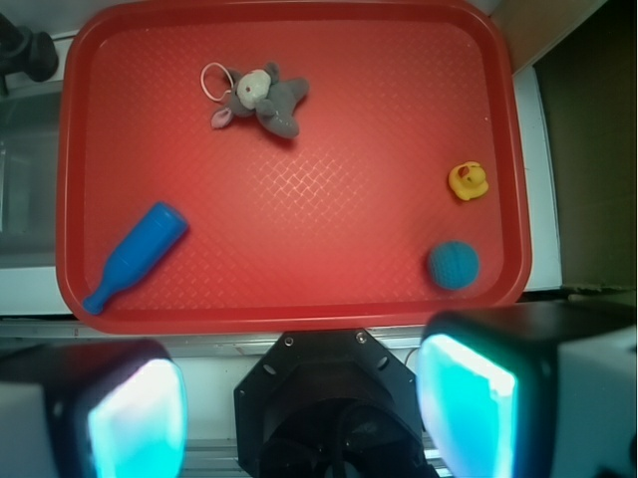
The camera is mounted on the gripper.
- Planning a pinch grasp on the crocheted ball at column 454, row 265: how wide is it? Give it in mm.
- 40 millimetres.
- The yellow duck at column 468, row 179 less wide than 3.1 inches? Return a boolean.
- True
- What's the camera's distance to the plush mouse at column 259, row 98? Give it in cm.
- 24.9 centimetres.
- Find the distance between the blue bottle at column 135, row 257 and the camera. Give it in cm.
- 25.4 centimetres.
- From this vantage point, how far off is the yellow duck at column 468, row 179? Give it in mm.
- 277 millimetres.
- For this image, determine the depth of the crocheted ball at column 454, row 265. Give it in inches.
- 10.1 inches.
